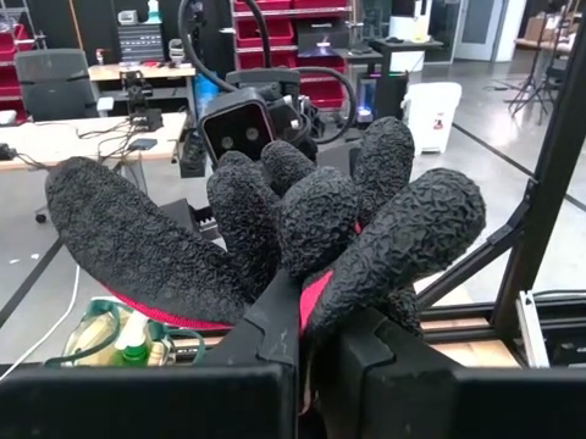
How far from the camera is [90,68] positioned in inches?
155.70

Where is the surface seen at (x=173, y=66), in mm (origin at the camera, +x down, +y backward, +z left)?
(-1447, -3666, 1128)

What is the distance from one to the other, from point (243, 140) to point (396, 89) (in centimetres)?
379.3

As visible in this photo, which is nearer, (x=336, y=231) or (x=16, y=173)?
(x=336, y=231)

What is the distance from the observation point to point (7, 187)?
10.820ft

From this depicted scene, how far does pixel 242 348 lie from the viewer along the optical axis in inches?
2.53

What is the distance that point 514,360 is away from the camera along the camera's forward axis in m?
0.66

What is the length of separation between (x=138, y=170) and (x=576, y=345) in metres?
1.89

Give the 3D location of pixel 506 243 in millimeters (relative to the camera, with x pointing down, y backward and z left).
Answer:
(35, -595, -310)

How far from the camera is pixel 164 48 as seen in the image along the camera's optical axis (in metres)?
4.19

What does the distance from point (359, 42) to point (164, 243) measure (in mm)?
4236

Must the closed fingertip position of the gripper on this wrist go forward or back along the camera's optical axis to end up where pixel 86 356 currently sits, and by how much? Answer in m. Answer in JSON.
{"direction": "forward", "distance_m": 0.372}

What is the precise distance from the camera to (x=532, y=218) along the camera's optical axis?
0.58 metres

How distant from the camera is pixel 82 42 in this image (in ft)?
13.38

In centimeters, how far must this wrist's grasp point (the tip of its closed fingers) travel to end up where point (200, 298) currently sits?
3.2

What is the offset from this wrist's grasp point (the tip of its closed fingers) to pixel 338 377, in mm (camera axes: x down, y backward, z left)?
(9, 36, -5)

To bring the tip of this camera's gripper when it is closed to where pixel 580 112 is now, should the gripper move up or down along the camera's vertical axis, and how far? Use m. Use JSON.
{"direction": "up", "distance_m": 0.152}

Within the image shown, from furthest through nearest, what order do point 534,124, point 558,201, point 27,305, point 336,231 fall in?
point 534,124 > point 27,305 > point 558,201 > point 336,231

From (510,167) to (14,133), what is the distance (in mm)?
3732

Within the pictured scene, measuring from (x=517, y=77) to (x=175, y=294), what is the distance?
645.6 cm

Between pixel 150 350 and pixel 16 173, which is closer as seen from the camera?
pixel 150 350

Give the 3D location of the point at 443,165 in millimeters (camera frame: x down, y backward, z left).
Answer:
(-484, -3612, -1337)

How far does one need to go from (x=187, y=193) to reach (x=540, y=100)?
4438 millimetres

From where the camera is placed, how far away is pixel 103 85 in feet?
12.17

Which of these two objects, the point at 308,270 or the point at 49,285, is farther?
the point at 49,285

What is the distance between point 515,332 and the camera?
68.2 cm

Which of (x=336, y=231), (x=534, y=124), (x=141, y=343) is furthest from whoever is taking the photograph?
(x=534, y=124)
